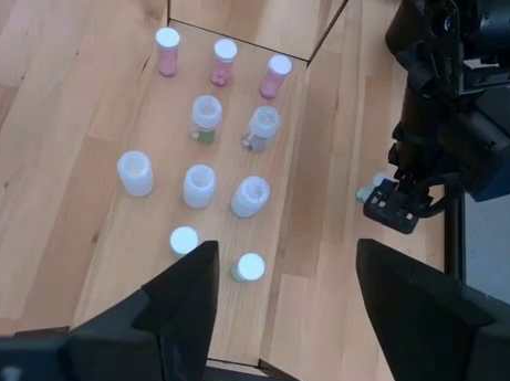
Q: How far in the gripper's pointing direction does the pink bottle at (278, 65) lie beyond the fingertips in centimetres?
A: 36 centimeters
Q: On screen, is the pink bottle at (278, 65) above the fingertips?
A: Yes
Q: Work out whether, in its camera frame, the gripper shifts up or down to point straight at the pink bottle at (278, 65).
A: Up
